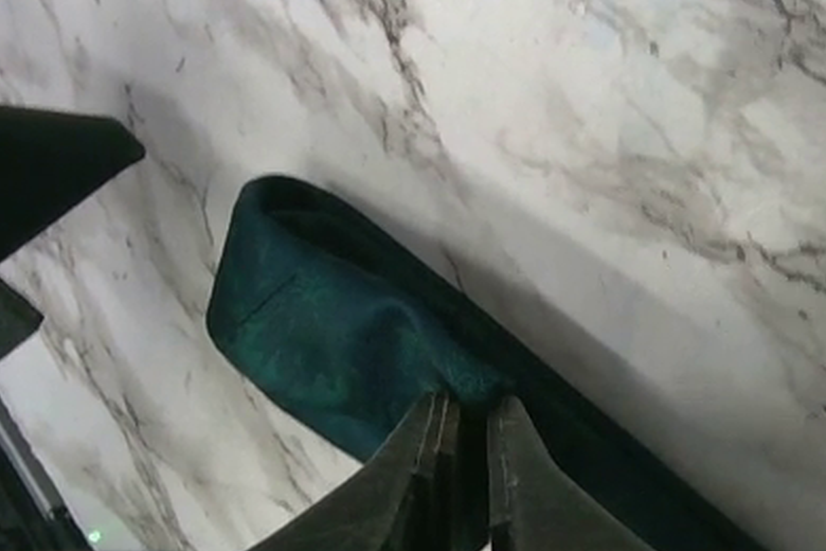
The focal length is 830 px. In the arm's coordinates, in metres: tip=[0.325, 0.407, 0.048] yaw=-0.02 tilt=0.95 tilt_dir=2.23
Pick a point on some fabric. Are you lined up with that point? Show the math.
Fabric: at (327, 314)
Where the gripper would land if lowered straight down: (563, 382)
Error right in the image ≈ -0.042 m
Error up in the image ≈ 0.014 m
Image right, in the arm's axes = (cos(yaw), sin(yaw)) = (cos(-0.02), sin(-0.02)) = (1.000, -0.020)
Image up, in the arm's axes = (-sin(yaw), cos(yaw)) = (0.020, 1.000)
Move = error right × image right + error up × image up = -0.042 × (1.000, -0.020) + 0.014 × (0.020, 1.000) = (-0.042, 0.015) m
Target = tip + move = (0.325, 0.407) + (-0.042, 0.015) = (0.283, 0.422) m
Length of the move = √((-0.042)² + 0.015²) = 0.045 m
Lined up (within 0.02 m)? 0.045 ≥ 0.02, so no
